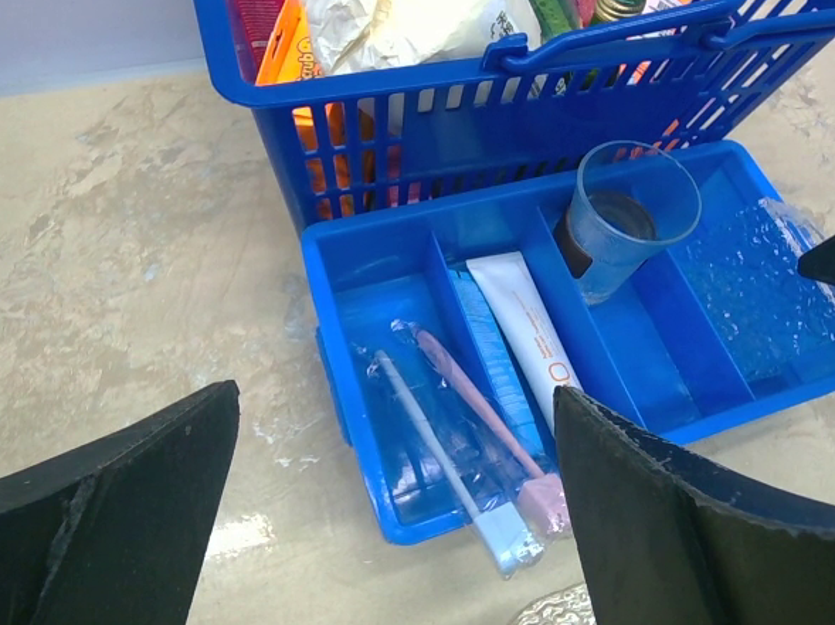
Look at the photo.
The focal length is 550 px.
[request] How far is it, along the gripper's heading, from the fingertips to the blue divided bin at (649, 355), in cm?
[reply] 17.4
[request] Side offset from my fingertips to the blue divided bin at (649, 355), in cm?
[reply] right: 18.4
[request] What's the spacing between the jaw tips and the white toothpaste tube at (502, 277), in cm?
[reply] 29.2
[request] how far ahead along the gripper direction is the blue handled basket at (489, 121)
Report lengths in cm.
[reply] 21.6
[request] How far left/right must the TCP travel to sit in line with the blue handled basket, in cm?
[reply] right: 4.8
